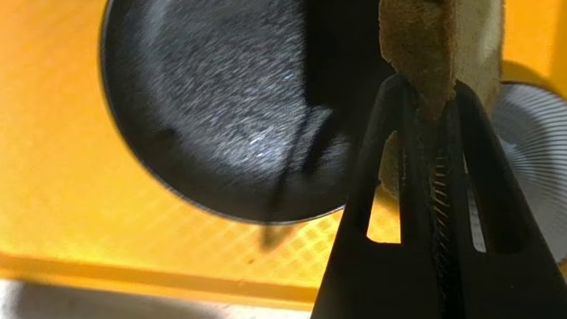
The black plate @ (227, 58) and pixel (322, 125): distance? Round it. approximately 7 centimetres
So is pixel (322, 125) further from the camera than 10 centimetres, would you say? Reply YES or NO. YES
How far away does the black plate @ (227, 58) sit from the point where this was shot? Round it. approximately 34 centimetres
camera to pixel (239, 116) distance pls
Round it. approximately 34 centimetres
